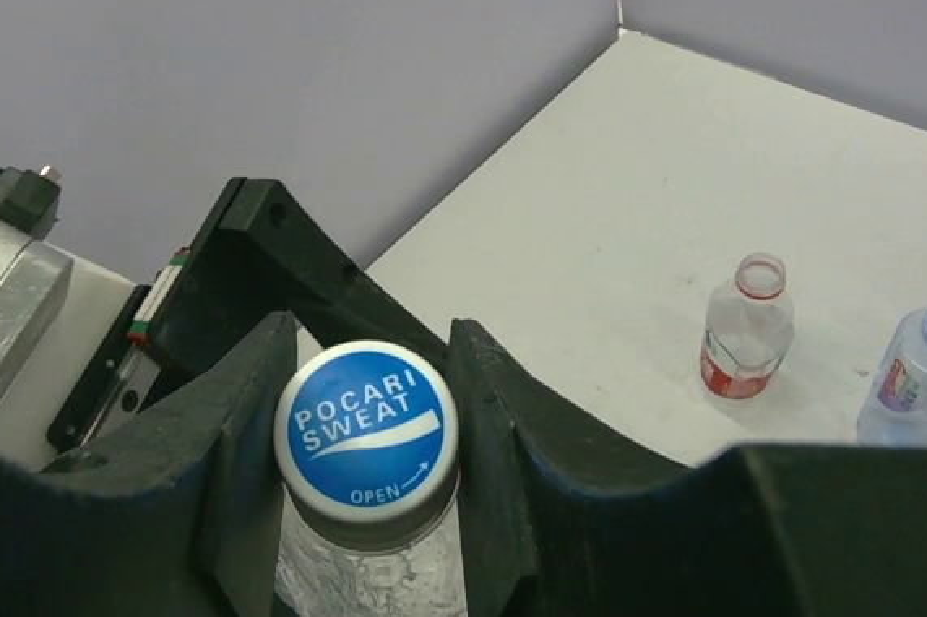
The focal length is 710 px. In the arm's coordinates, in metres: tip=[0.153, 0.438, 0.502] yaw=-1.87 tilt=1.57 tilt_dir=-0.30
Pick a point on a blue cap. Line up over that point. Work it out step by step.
Blue cap: pixel (367, 434)
Where the gripper would land: below the image
Error right in the image ≈ 0.008 m
Error up in the image ≈ -0.036 m (measured parallel to the ground, though from here the point appears above the landing spot)
Image right, in the arm's axes = (cos(yaw), sin(yaw)) = (cos(-1.87), sin(-1.87)) = (-0.295, -0.956)
Image up, in the arm's axes = (-sin(yaw), cos(yaw)) = (0.956, -0.295)
Move = error right × image right + error up × image up = 0.008 × (-0.295, -0.956) + (-0.036) × (0.956, -0.295) = (-0.037, 0.003) m
Target = tip + move = (0.153, 0.438) + (-0.037, 0.003) = (0.116, 0.441) m
Distance to move = √((-0.037)² + 0.003²) = 0.037 m
Lined up before the move (within 0.02 m)? 0.037 ≥ 0.02, so no
